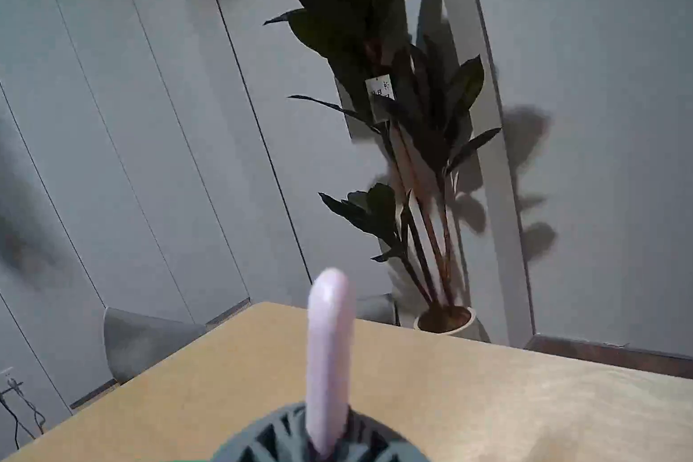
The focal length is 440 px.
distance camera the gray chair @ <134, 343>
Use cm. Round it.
216 cm
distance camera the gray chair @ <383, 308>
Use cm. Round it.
186 cm
